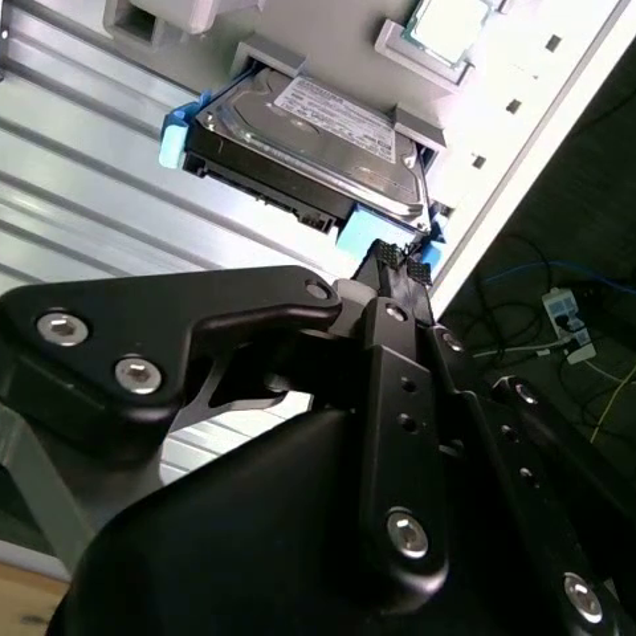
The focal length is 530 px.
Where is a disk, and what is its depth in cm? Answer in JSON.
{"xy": [321, 126], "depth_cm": 23.9}
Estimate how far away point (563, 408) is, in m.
1.530
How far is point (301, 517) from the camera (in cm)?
6.9
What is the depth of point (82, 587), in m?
0.052
